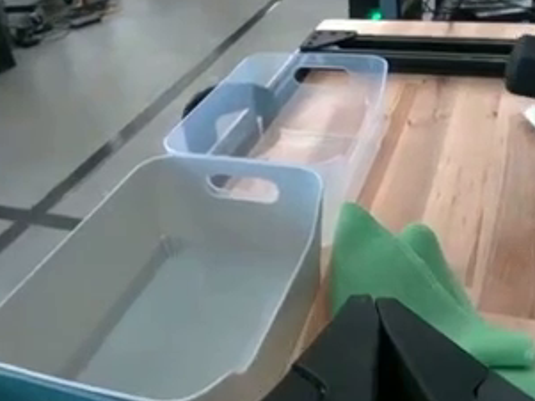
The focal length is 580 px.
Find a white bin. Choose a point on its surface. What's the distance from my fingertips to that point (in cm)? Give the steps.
Where the fingertips would meet: pixel (375, 334), depth ~ 11.0 cm
White bin: pixel (153, 316), depth ~ 39.7 cm
Ahead = object depth - fingertip depth = 39.7 - 11.0 = 28.7 cm
Right of the fingertips ~ -12.6 cm
Down from the fingertips ~ 3.8 cm
Straight-line distance = sqrt(ahead**2 + right**2 + down**2) = sqrt(28.7**2 + (-12.6)**2 + 3.8**2) = 31.6 cm
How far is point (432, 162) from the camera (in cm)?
53.4
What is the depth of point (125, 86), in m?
3.009
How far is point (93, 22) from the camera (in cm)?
393.4
